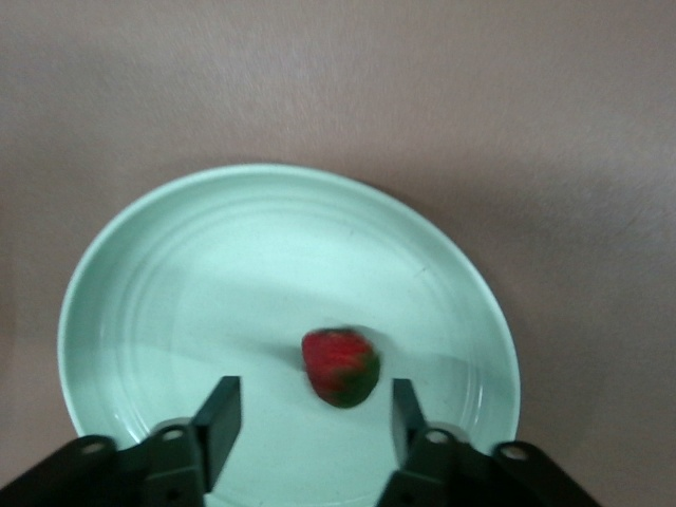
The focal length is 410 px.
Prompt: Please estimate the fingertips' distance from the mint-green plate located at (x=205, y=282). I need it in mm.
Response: approx. 74 mm

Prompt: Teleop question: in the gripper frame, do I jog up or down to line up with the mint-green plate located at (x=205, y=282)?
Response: up

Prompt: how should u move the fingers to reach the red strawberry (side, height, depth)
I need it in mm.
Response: right 10 mm / up 18 mm / forward 11 mm

